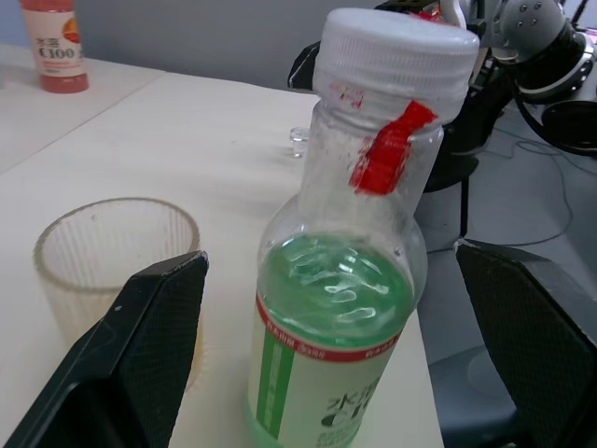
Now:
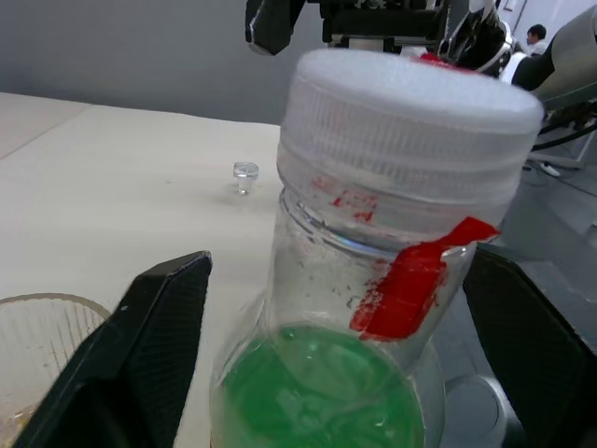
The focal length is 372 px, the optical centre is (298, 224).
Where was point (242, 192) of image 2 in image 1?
[296, 155]
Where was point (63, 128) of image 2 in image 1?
[145, 91]
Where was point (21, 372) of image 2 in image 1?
[129, 254]
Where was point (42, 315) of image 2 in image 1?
[145, 213]
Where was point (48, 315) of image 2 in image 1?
[148, 215]
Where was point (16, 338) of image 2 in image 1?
[127, 227]
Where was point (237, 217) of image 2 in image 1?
[289, 174]
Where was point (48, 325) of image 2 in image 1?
[148, 222]
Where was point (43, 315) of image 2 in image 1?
[145, 213]
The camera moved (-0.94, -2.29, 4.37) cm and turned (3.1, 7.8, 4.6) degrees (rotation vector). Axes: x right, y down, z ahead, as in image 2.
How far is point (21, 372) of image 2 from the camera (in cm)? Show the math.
Match in image 1: (129, 254)
Lens distortion: small
Corrected for the turn = (129, 254) rotated by (-3.1, -7.8, -4.6) degrees = (66, 294)
Disparity in y = 294 - 372 = -78 px
Pixels from centre = 294 - 224 = 70 px
Depth = (focal length × move down - pixels from centre × move ahead) / disparity = (372 × (-2.29) - 70 × 4.37) / (-78) = (-851.88 - 305.9) / (-78) = -1157.78 / (-78) = 14.8 cm
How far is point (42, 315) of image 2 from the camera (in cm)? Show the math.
Match in image 1: (145, 213)
Lens distortion: small
Corrected for the turn = (145, 213) rotated by (-3.1, -7.8, -4.6) degrees = (82, 248)
Disparity in y = 248 - 315 = -67 px
Pixels from centre = 248 - 224 = 24 px
Depth = (focal length × move down - pixels from centre × move ahead) / disparity = (372 × (-2.29) - 24 × 4.37) / (-67) = (-851.88 - 104.88) / (-67) = -956.76 / (-67) = 14.3 cm
